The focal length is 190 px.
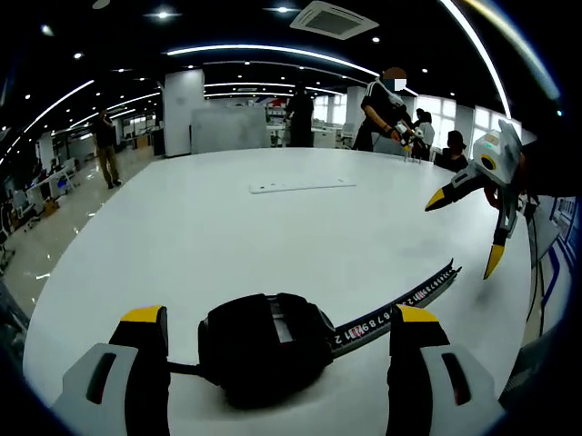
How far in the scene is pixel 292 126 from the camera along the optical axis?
8.047 ft

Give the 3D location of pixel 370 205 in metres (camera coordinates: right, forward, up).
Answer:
(0.192, 0.411, 0.036)

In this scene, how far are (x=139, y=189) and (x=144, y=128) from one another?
206.55 inches

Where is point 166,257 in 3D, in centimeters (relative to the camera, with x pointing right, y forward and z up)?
(-16.9, 23.1, -5.1)

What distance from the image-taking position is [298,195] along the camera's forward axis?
43.4 centimetres

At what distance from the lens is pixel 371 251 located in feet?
0.88

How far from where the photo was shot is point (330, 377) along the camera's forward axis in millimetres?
117

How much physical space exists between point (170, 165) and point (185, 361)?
2.573 feet

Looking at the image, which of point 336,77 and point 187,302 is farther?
point 336,77

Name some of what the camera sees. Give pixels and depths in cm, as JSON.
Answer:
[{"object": "black tape measure case", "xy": [265, 345], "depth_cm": 7.4}, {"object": "flat white power strip", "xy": [302, 186], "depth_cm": 48.2}]

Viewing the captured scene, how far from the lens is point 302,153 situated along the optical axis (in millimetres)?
909

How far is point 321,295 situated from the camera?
199 mm

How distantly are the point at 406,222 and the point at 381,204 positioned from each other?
0.09m

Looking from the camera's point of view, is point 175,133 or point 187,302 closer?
point 187,302

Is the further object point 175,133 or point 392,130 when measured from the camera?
point 175,133

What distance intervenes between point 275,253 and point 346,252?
102mm

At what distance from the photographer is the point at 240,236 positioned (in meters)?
0.29

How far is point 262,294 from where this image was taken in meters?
0.10
